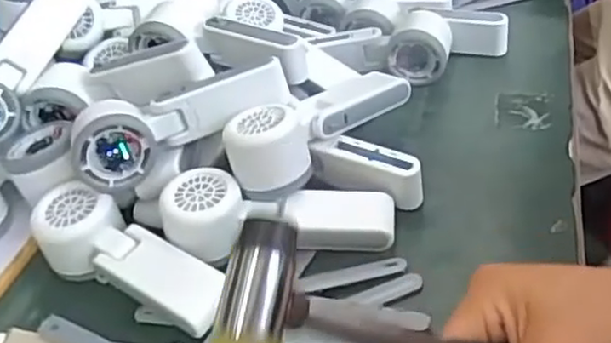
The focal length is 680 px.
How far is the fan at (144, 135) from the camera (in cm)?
53.6
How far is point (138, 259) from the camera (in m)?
0.460
